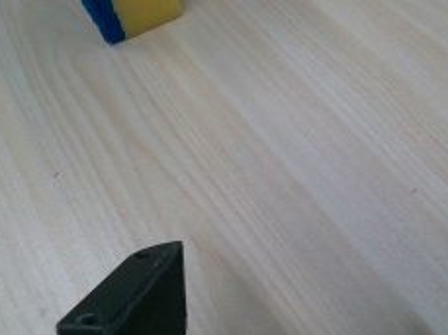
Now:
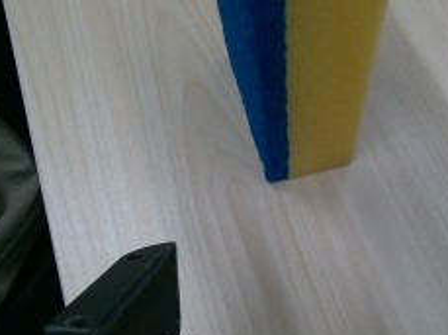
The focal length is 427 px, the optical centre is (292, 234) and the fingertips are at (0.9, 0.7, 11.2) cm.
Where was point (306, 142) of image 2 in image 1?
out of view
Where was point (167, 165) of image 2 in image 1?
[12, 54]
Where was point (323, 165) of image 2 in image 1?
[157, 21]
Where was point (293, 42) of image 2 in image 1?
out of view
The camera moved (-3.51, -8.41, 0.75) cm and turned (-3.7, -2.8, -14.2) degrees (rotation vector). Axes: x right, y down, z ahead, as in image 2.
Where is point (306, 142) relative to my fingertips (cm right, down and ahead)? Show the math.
Match in image 1: out of view, so can't triangulate
Depth: about 14.3 cm
Right of the camera = (x - centre x) * depth / focal length = (306 - 292) * 14.3 / 427 = 0.5 cm
Down from the camera = (y - centre y) * depth / focal length = (142 - 234) * 14.3 / 427 = -3.1 cm
Offset = (right, down, depth) - fingertips = (0.5, -3.1, 14.3) - (0.9, 0.7, 11.2) = (-0.4, -3.8, 3.1) cm
Would the fingertips close on that exact spot? no
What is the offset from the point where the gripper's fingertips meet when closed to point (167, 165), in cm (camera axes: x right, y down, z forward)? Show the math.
Match in image 1: (12, 54)
Lens distortion: small
With the camera's turn undone = (12, 54) rotated by (3.7, 2.8, 14.2) degrees = (87, -36)
Parallax in y = -36 - 165 = -201 px
Pixels from centre = -36 - 234 = -270 px
Depth = (focal length * move down - pixels from centre * move ahead) / parallax = (427 * (-8.41) - (-270) * 0.75) / (-201) = (-3591.07 - (-202.5)) / (-201) = -3388.57 / (-201) = 16.9 cm
Right of the camera = (x - centre x) * depth / focal length = (167 - 292) * 16.9 / 427 = -4.9 cm
Down from the camera = (y - centre y) * depth / focal length = (165 - 234) * 16.9 / 427 = -2.7 cm
Offset = (right, down, depth) - fingertips = (-4.9, -2.7, 16.9) - (0.9, 0.7, 11.2) = (-5.8, -3.4, 5.7) cm
Would the fingertips close on that exact spot? no
